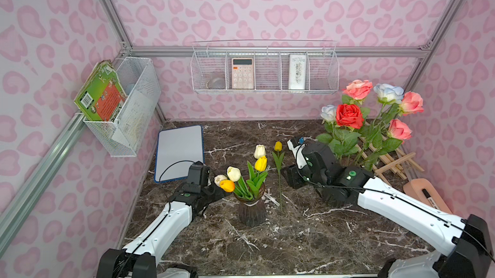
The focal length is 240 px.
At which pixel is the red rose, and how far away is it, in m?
(350, 115), 0.673 m
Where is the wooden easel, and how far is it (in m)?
(391, 162), 1.022 m
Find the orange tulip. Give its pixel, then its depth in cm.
(226, 185), 64.9 cm
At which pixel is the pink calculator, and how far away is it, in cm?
(242, 68), 95.3 cm
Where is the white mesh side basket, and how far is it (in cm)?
(123, 136), 74.0 cm
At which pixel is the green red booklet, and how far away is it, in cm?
(101, 96), 73.2 cm
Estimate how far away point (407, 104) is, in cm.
69.9
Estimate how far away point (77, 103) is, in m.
0.640
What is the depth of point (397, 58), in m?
1.022
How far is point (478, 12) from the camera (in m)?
0.774
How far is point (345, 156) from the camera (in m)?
0.786
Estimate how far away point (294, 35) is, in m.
0.949
